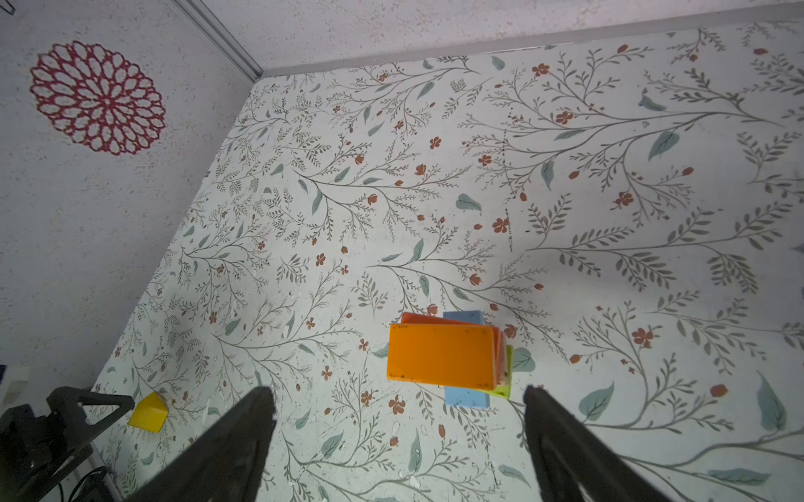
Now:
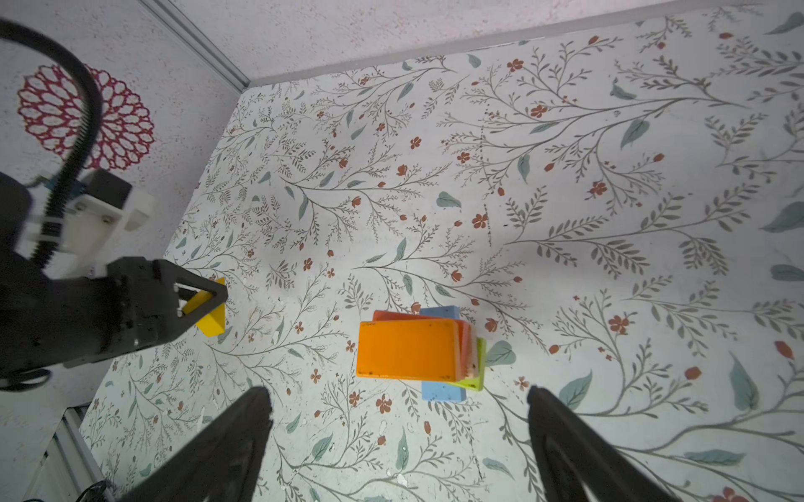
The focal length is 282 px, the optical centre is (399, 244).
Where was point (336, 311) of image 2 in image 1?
[349, 308]
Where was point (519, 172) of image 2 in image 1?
[543, 178]
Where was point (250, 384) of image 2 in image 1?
[258, 378]
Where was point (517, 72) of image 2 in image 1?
[542, 77]
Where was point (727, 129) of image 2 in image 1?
[759, 146]
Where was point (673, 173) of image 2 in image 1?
[703, 188]
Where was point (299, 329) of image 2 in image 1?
[310, 324]
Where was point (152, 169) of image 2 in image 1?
[161, 155]
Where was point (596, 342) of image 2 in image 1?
[619, 354]
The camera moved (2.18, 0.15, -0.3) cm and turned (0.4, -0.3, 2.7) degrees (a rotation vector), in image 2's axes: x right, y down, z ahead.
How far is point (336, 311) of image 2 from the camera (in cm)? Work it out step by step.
Match in image 1: (349, 308)
Lens distortion: small
With the camera's turn undone = (349, 308) rotated by (-0.4, 0.3, -2.7) degrees = (354, 312)
Parallax in x = 354 - 336 = 18 px
Pixels from centre = 354 - 399 = -45 px
Depth = (focal length × move right - pixels from centre × move ahead) / parallax = (282 × 2.18 - (-45) × (-0.3)) / 18 = (614.76 - 13.5) / 18 = 601.26 / 18 = 33.4 cm
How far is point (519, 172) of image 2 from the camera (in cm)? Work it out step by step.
Match in image 1: (543, 178)
Lens distortion: small
With the camera's turn undone = (543, 178) rotated by (-0.4, 0.3, -2.7) degrees = (541, 173)
Parallax in x = 541 - 519 = 22 px
Pixels from centre = 541 - 399 = 142 px
Depth = (focal length × move right - pixels from centre × move ahead) / parallax = (282 × 2.18 - 142 × (-0.3)) / 22 = (614.76 - (-42.6)) / 22 = 657.36 / 22 = 29.9 cm
